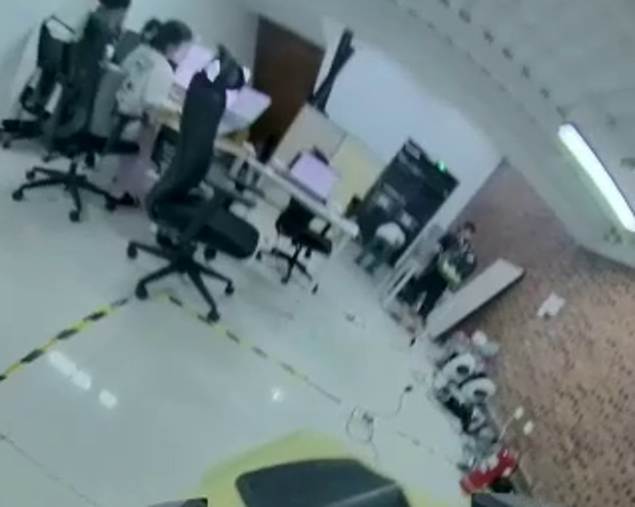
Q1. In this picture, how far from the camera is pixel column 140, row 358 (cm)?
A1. 104.7

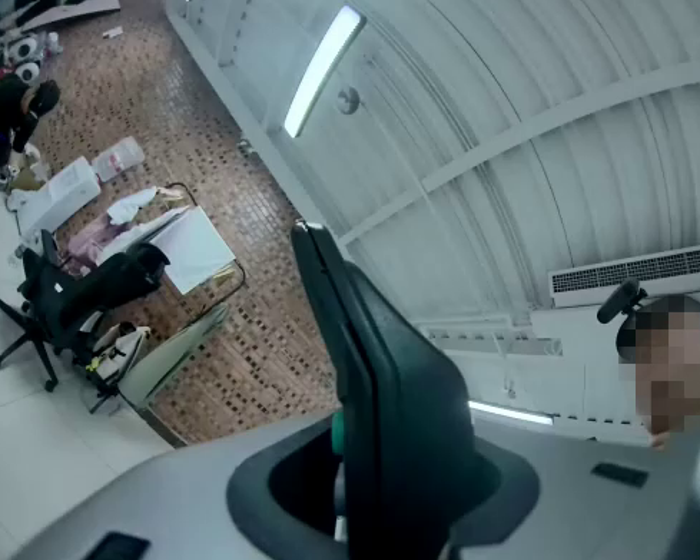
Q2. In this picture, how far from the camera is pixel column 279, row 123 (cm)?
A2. 237.7

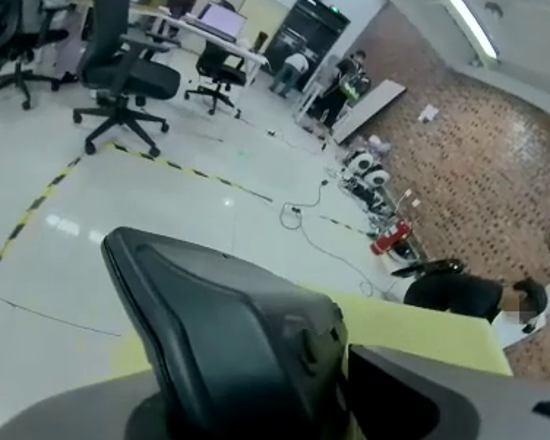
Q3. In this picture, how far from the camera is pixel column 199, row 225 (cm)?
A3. 113.9

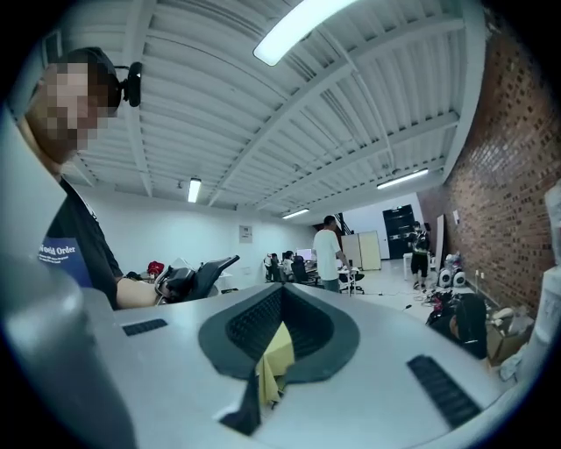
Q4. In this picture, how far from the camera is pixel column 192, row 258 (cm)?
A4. 316.4

